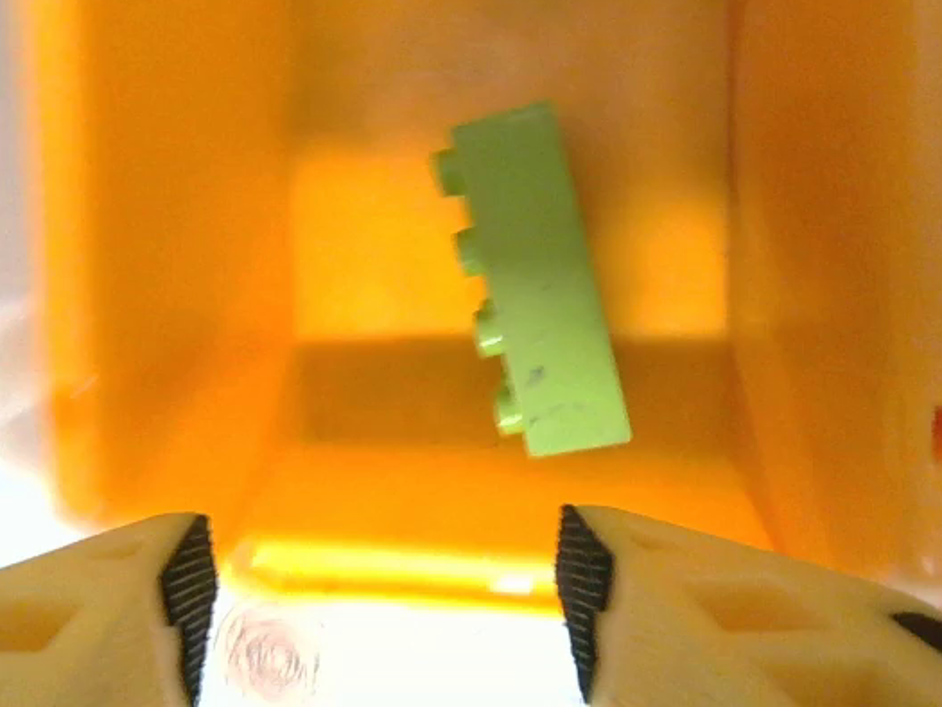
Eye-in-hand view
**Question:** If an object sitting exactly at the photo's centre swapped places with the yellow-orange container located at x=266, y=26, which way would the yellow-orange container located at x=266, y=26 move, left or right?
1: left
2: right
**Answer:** 2

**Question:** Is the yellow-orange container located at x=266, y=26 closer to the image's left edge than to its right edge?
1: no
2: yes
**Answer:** 2

